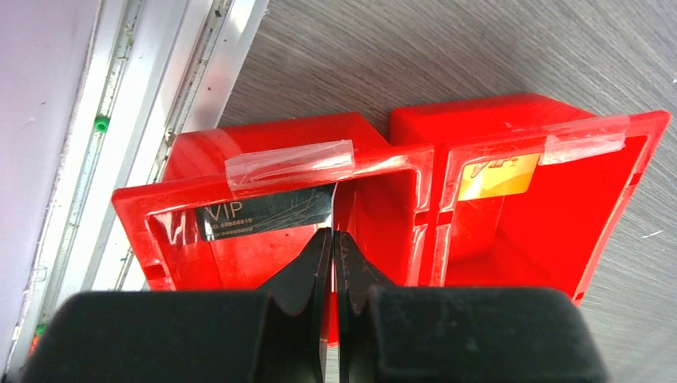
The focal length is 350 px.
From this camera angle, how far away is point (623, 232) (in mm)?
338

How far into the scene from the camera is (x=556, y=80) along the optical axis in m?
0.227

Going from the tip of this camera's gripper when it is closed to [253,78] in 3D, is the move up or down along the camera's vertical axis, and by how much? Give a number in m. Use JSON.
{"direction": "up", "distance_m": 0.078}

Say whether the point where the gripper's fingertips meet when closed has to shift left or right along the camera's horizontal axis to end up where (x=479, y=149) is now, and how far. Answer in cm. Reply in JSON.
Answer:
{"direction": "right", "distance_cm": 6.3}

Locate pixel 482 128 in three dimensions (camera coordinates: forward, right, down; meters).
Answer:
(0.169, 0.071, -0.032)

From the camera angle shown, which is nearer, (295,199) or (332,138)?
(332,138)

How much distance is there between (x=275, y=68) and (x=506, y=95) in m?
0.149

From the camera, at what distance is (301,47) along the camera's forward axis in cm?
17.7

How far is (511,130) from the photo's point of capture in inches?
6.50

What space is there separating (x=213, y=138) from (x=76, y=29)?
3.29 inches

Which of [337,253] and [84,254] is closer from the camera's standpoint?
[337,253]

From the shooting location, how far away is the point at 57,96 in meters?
0.174

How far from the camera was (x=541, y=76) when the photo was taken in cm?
22.3

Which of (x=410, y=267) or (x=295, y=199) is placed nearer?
(x=410, y=267)

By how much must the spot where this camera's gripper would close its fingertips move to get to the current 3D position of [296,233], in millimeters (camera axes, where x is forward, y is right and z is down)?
(85, -25, 9)

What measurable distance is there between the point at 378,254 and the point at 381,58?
0.362 feet

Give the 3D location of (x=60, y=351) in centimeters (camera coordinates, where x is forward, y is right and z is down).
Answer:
(3.1, -2.5, 1.4)

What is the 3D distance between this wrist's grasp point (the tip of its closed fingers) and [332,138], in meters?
0.048

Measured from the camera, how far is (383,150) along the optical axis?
5.55 inches

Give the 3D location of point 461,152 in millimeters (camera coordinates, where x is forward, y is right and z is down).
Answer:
(144, 52, -17)

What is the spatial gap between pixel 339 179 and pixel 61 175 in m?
0.202

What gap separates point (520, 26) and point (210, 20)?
0.580ft

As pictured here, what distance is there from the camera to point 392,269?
18.2 cm

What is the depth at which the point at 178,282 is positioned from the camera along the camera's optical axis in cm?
15.0

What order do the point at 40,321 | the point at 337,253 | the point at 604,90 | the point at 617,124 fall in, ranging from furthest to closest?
the point at 40,321, the point at 604,90, the point at 617,124, the point at 337,253

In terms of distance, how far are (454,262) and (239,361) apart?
28.7 cm

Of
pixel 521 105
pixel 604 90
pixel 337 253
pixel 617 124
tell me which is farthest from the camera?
pixel 604 90
